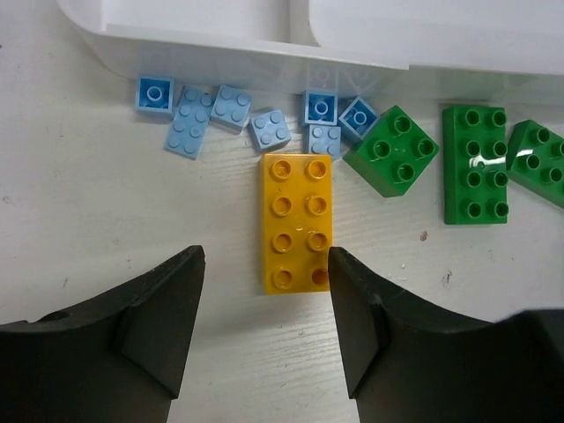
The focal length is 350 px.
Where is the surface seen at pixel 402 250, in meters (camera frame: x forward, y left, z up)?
(0.185, -0.063, -0.018)

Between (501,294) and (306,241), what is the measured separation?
4.92 inches

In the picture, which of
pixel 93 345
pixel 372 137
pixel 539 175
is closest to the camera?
pixel 93 345

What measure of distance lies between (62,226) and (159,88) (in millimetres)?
78

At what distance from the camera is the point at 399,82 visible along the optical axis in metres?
0.167

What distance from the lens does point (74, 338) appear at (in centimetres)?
5.6

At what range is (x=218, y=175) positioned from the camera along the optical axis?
0.169 m

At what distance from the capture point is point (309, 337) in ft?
0.578

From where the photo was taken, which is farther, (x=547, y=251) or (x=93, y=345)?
(x=547, y=251)

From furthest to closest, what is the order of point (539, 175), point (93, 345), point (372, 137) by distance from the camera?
point (539, 175), point (372, 137), point (93, 345)

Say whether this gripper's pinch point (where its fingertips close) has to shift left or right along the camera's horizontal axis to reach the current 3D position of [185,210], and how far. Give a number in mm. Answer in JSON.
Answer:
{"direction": "left", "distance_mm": 42}

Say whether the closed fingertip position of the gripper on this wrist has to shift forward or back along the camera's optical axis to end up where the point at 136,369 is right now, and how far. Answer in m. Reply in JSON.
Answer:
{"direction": "back", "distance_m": 0.070}

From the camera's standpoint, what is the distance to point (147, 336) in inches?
3.36

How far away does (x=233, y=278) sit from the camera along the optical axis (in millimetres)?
170

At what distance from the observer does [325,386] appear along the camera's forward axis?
0.178m

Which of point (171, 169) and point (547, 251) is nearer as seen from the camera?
point (171, 169)

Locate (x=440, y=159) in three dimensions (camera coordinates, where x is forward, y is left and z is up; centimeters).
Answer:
(18.9, -8.6, 3.2)

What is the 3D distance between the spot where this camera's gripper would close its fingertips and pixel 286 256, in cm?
0.9

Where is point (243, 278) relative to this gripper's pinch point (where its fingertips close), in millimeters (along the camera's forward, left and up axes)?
(21, 14, -14)

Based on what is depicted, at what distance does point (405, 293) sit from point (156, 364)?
70mm

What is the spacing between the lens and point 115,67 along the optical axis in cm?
15.2

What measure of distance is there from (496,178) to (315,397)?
5.95 inches

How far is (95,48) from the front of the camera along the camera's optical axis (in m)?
0.135

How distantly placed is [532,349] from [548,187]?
0.198 metres

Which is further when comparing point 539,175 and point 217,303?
point 539,175

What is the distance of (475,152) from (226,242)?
0.453ft

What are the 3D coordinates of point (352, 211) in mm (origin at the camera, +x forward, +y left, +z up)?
(180, -35, 3)
